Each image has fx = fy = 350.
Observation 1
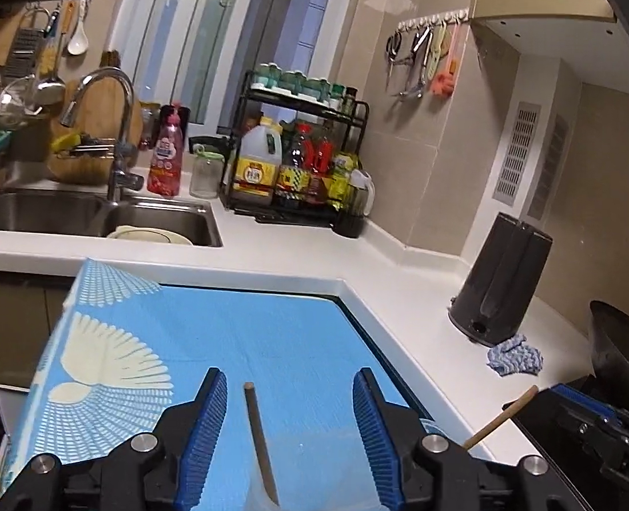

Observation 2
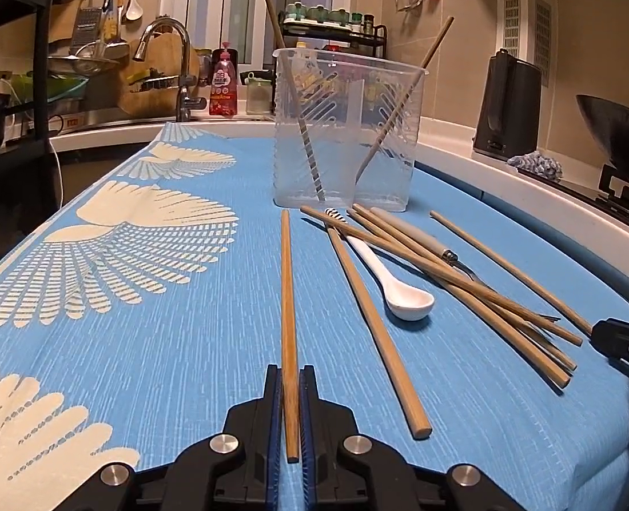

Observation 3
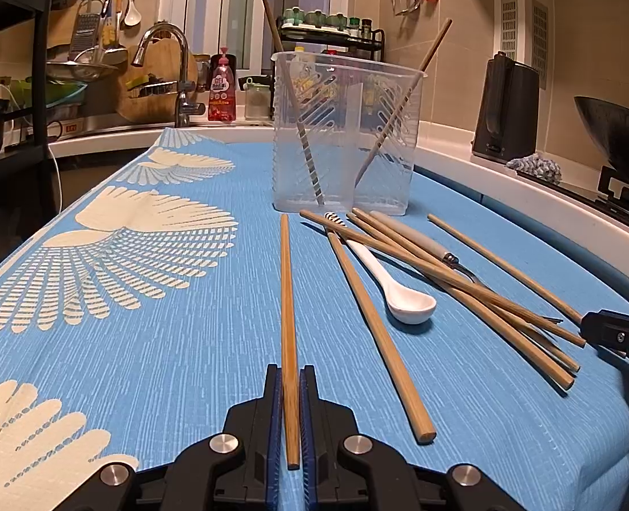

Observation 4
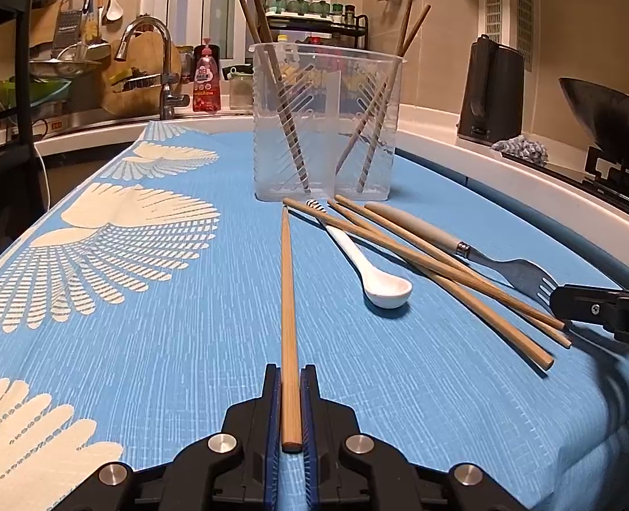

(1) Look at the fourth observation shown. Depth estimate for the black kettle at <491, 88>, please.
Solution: 620 mm
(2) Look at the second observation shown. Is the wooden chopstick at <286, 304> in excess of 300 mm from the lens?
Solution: no
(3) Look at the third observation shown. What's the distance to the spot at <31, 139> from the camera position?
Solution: 642 mm
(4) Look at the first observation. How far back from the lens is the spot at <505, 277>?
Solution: 560 mm
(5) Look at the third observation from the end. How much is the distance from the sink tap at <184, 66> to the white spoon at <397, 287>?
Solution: 1175 mm
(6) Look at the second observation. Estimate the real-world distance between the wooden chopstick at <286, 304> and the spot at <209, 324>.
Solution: 41 mm
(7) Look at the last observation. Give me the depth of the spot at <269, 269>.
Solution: 211 mm
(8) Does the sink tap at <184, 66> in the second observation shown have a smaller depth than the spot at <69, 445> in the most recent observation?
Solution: no
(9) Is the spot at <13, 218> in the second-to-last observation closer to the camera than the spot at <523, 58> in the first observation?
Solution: yes
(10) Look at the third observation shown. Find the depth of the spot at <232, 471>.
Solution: 68 mm
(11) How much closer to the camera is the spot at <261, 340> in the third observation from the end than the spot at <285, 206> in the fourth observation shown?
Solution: 167 mm
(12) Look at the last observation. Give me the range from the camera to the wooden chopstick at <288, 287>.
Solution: 189 mm
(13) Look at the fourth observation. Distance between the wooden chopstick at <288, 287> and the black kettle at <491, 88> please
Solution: 696 mm
